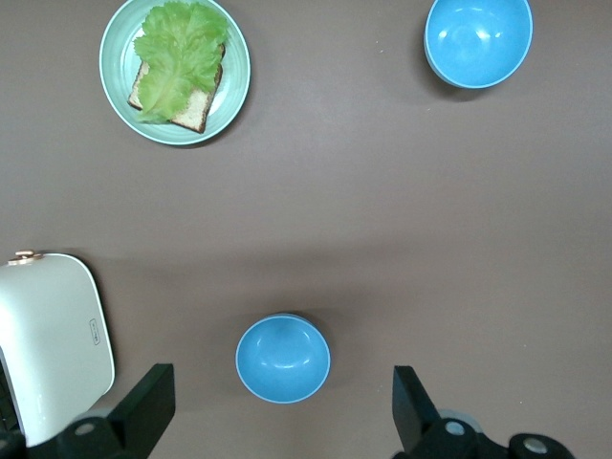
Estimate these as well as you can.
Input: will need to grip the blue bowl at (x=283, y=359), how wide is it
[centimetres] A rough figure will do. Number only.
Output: 13
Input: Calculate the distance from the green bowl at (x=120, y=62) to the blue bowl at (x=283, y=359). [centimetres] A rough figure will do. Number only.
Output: 48
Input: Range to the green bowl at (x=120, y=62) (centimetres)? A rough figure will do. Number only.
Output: 50
